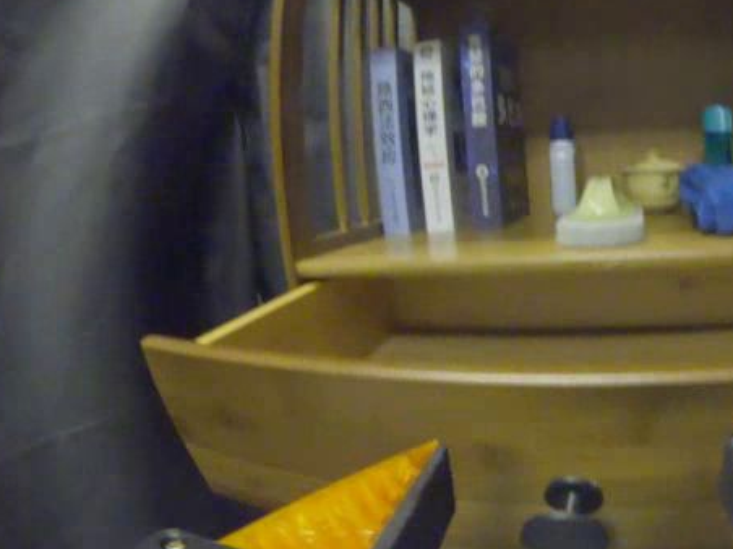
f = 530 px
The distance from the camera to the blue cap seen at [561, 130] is 58 centimetres.
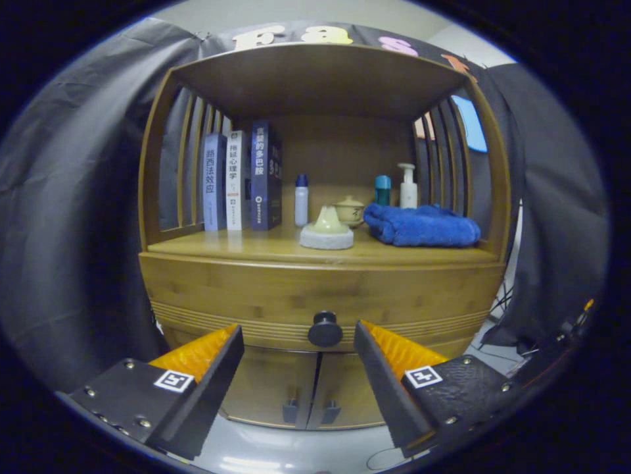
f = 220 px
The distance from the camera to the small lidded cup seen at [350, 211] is 47 centimetres.
